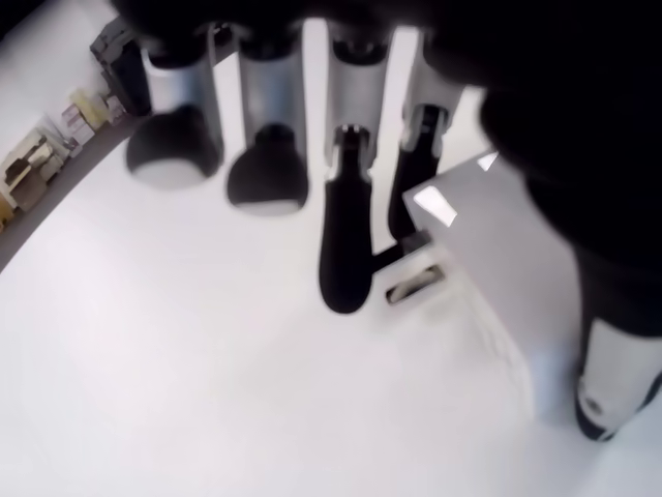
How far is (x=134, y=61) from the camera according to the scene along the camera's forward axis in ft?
15.718

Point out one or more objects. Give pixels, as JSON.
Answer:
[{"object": "charger", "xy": [487, 259]}]

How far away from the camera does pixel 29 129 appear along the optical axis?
5.116 m

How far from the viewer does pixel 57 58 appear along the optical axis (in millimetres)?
5000

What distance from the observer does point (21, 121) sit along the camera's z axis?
4971 millimetres

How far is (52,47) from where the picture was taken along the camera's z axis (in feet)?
15.928

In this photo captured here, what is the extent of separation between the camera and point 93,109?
5441 millimetres

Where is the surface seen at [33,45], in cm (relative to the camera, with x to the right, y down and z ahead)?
(-453.2, -315.2, 458.6)

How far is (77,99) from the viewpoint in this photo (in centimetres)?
535.3

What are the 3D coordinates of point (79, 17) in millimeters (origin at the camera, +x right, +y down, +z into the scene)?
(-3916, -3658, 4927)

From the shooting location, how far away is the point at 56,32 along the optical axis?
4784 millimetres
